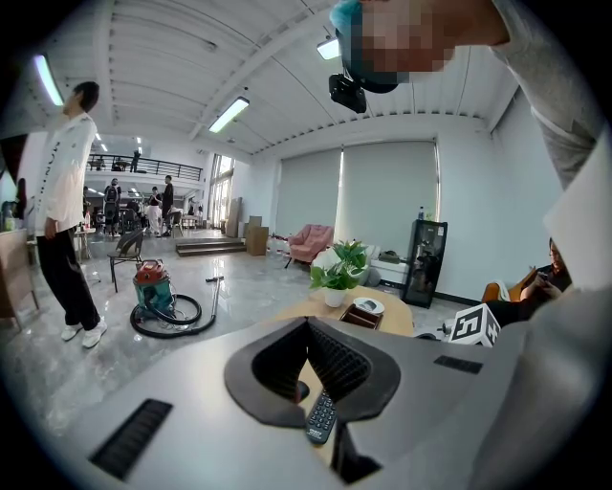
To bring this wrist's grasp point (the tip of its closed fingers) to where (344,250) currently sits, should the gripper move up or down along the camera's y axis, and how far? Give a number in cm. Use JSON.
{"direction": "up", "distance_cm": 3.9}

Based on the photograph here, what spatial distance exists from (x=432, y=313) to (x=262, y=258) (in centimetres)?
313.5

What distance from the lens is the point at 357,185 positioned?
251.5cm

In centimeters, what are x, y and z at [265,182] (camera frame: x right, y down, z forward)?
(-103.9, -175.2, 364.1)

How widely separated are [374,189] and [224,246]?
143.70 inches

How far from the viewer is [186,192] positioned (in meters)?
4.210

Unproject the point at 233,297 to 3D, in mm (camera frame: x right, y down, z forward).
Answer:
(-759, 541, 1437)

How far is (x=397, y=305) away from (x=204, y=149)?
181.13 inches

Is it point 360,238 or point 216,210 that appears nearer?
point 360,238

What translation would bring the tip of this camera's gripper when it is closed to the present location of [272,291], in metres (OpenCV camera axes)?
(-0.398, 0.487, 1.599)

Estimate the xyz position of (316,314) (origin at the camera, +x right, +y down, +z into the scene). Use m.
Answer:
(0.054, 0.279, 0.570)

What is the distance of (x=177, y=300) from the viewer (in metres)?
1.126

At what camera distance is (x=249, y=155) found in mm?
3735

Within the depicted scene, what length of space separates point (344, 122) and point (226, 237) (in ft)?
13.595

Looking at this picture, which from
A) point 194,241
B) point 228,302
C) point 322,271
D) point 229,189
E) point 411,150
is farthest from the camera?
point 229,189

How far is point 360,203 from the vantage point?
2.521 meters

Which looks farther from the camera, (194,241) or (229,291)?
(194,241)

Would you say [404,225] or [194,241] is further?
[194,241]

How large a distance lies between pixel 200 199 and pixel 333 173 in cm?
453.4

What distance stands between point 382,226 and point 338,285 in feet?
7.131

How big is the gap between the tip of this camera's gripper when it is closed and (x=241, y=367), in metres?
0.065

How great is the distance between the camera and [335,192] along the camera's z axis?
278.7cm

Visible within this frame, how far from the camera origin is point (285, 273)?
2.434 m

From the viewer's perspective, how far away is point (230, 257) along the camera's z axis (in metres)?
2.920

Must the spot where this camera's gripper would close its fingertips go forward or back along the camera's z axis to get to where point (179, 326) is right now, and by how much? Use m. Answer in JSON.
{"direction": "forward", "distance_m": 0.702}

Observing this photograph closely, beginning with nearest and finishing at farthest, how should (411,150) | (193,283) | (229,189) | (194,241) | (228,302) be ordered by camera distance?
(228,302)
(193,283)
(411,150)
(194,241)
(229,189)

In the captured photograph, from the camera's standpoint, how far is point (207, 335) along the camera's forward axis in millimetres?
838
